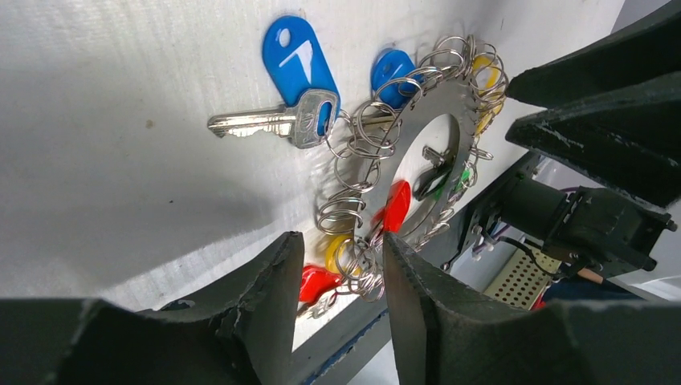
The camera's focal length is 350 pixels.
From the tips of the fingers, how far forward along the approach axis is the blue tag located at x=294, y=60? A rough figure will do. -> Still 4 cm.
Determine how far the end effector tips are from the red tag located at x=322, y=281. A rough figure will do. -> I'd put it at 7 cm.
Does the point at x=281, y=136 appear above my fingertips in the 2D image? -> Yes.
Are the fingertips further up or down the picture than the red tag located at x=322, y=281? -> The fingertips are further up in the picture.
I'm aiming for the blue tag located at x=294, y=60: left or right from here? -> Left for the blue tag located at x=294, y=60.
